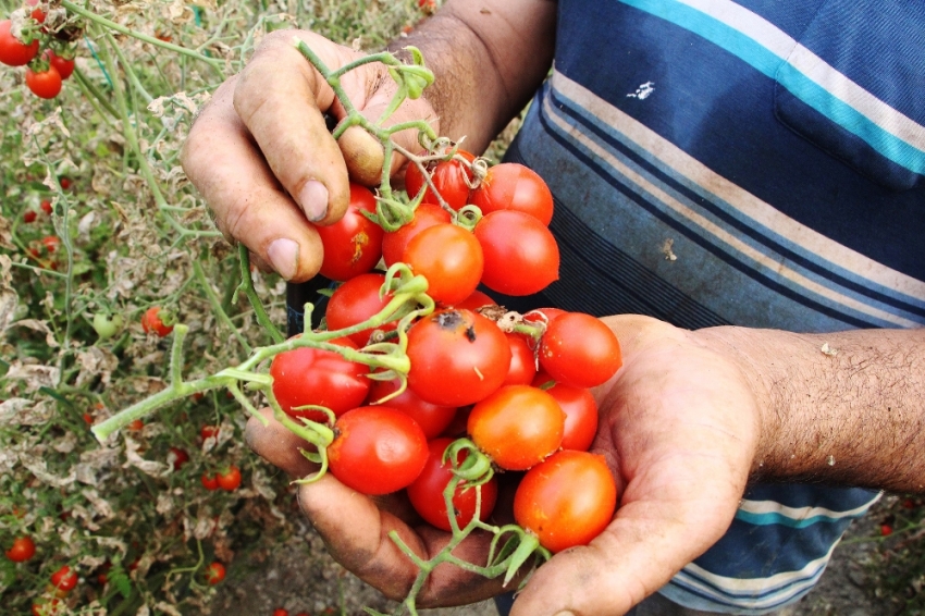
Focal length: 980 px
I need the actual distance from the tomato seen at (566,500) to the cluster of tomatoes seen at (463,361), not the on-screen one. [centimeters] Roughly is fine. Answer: 5 cm
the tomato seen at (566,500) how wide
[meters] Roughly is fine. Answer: 0.03 m
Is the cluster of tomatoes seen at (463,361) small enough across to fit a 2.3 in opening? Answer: nope
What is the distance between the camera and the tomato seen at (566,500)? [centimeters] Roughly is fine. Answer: 31 cm
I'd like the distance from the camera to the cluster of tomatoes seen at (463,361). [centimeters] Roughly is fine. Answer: 31 cm
